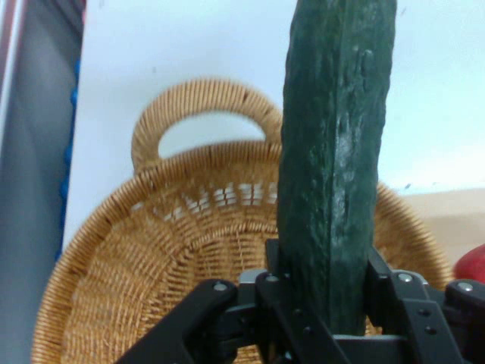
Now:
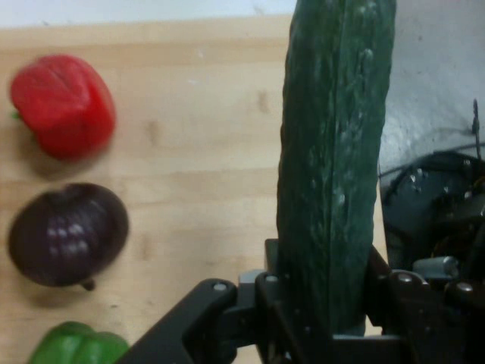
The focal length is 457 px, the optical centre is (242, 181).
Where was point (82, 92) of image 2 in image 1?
out of view
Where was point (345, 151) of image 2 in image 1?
moved
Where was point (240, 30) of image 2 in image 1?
out of view
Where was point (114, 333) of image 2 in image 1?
out of view
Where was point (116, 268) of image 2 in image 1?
out of view
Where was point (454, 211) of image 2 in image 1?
out of view
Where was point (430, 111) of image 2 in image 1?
out of view
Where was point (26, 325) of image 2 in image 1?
out of view
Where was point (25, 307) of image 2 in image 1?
out of view
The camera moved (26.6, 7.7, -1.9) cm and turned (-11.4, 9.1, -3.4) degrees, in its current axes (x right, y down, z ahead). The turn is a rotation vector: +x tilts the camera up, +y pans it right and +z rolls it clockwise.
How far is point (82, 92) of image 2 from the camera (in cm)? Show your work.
Match in image 1: out of view, so can't triangulate
Depth by eye ≈ 33.3 cm
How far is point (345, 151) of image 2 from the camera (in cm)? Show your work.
Match in image 1: it moved, so can't triangulate
Depth by eye ≈ 13.5 cm
